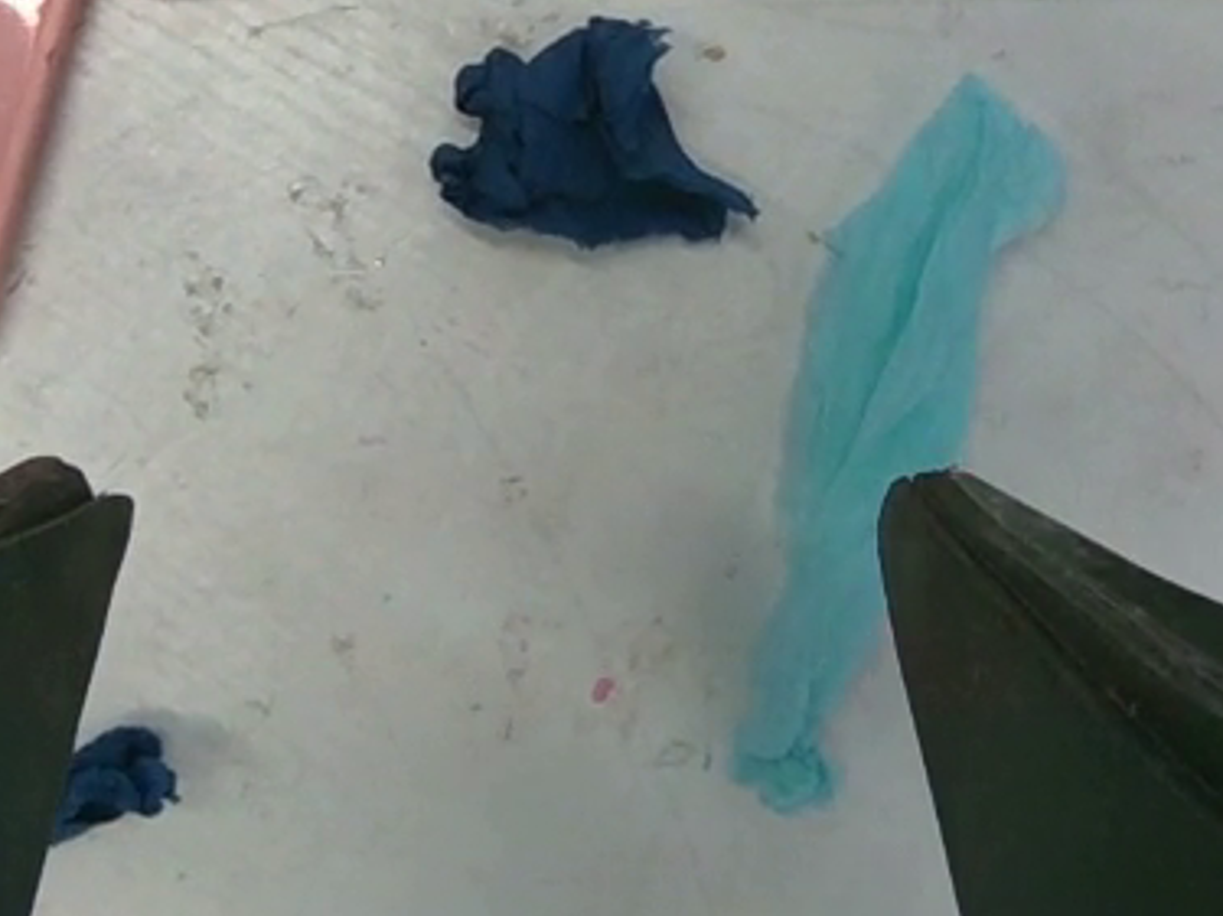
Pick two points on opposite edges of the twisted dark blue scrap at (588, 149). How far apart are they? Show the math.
Real size ~ 4.5 cm
Edges: (444, 196), (671, 123)
Apparent size = sqrt((671 - 444)**2 + (196 - 123)**2) = 238 px
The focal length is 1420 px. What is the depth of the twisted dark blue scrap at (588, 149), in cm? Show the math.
Distance = focal length * real size / apparent size = 1420 * 4.5 / 238 = 26.8 cm
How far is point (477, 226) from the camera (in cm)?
28.5
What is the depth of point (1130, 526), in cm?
29.6
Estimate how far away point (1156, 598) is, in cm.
10.0
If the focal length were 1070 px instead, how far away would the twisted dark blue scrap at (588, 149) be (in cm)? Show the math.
Distance = focal length * real size / apparent size = 1070 * 4.5 / 238 = 20.2 cm
